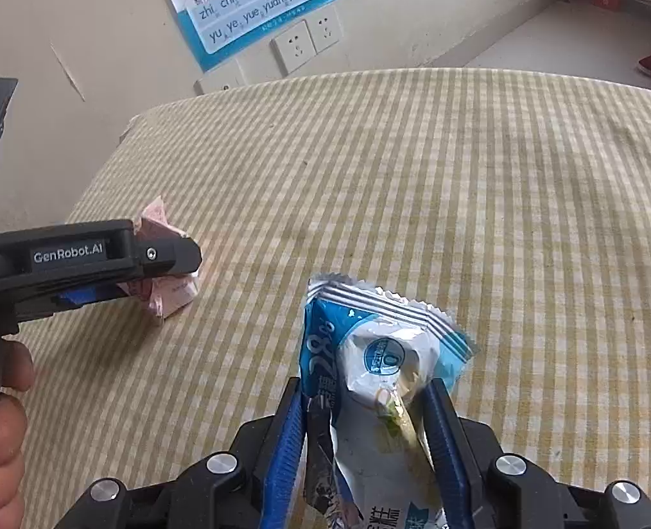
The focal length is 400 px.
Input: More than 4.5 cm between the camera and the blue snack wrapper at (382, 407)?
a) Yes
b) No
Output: a
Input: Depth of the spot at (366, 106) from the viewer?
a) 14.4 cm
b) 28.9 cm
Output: b
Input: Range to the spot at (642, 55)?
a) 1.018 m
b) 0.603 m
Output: a
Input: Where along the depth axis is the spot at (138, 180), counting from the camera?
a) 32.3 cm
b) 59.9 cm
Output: a
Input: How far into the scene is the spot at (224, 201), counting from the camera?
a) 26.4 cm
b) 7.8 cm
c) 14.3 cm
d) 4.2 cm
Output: a
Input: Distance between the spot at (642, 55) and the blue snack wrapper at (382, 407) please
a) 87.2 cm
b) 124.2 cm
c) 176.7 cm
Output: c
